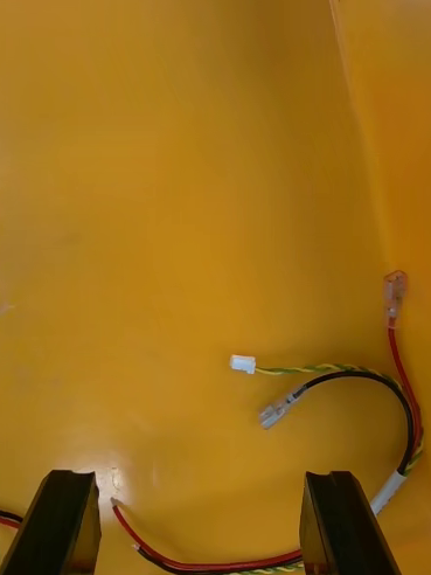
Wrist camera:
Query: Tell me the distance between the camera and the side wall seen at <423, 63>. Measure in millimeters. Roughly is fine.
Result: The depth of the side wall seen at <423, 63> is 110mm.
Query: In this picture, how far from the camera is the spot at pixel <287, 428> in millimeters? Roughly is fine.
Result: The depth of the spot at pixel <287, 428> is 179mm.
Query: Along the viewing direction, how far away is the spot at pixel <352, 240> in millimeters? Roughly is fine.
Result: From the lens, the spot at pixel <352, 240> is about 159mm away.
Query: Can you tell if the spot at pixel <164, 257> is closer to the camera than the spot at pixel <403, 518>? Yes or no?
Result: Yes.
